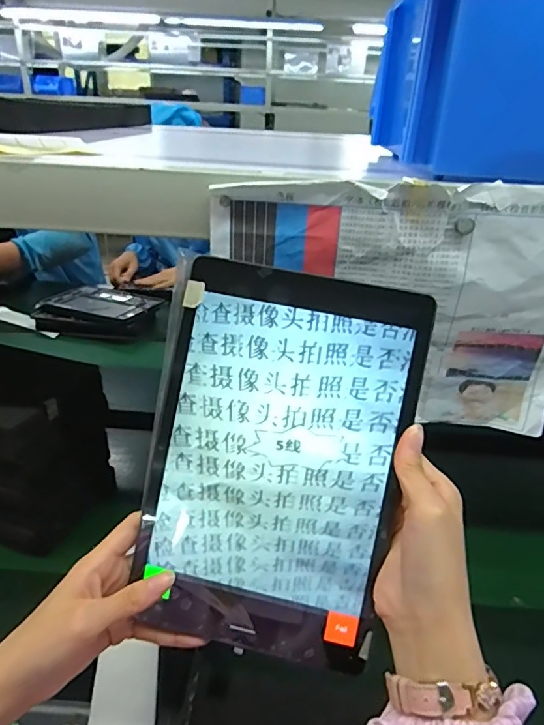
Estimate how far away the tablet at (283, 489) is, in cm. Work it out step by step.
Edges: (310, 275), (235, 647)
True size ≈ 26.1 cm
Size in the image = sqrt((310 - 235)^2 + (647 - 275)^2) = 379 px
Focal length ≈ 490 px
Depth = focal length * true size / size in the image = 490 * 26.1 / 379 = 33.7 cm
